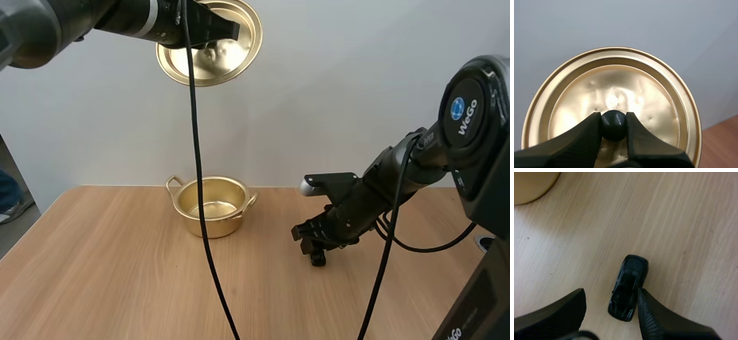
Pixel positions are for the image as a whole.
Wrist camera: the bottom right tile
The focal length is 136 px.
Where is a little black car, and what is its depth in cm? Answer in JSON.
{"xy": [628, 289], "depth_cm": 13.3}
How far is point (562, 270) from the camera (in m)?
0.170
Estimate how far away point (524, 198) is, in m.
0.177
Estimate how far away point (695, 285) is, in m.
0.140
